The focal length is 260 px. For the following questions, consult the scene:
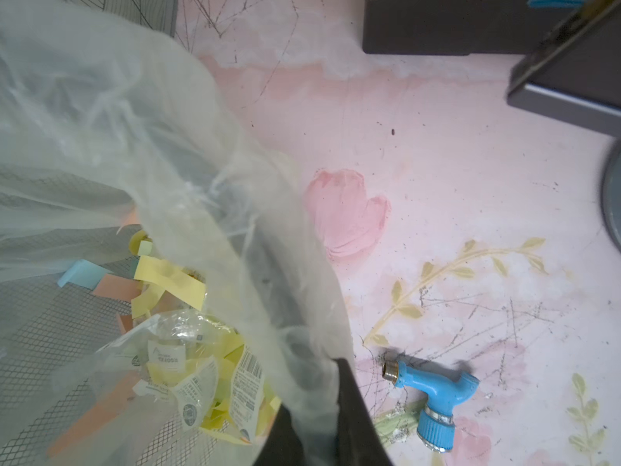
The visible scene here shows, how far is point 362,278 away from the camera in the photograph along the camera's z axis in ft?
1.075

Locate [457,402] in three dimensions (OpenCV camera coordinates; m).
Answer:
(0.168, 0.181, 0.295)

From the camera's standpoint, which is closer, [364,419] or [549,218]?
[364,419]

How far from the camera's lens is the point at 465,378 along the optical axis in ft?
0.988

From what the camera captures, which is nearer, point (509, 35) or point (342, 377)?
point (342, 377)

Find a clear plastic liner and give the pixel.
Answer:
[115,120]

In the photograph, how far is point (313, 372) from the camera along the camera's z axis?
0.240 ft

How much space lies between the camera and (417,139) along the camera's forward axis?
1.040ft

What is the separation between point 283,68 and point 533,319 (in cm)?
42.4

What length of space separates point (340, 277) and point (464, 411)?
213 mm

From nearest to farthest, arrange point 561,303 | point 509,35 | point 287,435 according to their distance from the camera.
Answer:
point 287,435 < point 509,35 < point 561,303

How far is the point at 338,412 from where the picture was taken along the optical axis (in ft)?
0.234

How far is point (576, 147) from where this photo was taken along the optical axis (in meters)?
0.295

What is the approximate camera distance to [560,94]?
11.4 cm

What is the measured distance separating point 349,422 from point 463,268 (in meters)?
0.304

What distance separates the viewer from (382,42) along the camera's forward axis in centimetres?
29.4

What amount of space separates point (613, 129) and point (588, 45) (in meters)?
0.059

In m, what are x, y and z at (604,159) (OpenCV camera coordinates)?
(0.348, -0.082, 0.291)
